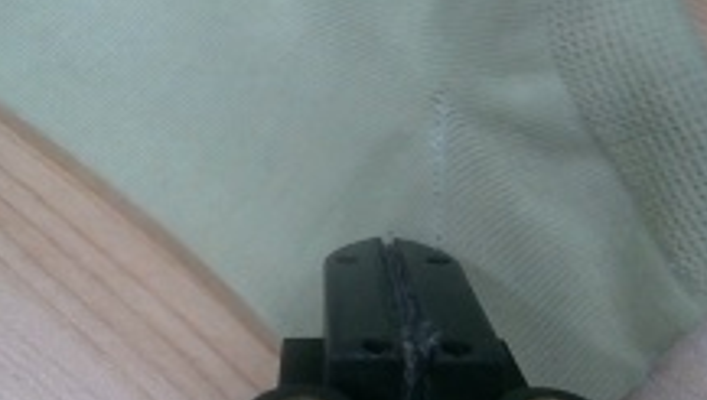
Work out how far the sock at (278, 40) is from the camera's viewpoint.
It's about 13.2 cm away.
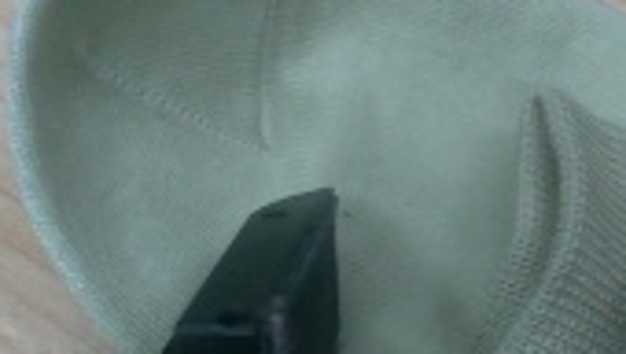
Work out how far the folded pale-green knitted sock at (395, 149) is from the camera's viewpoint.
It's about 10.4 cm away.
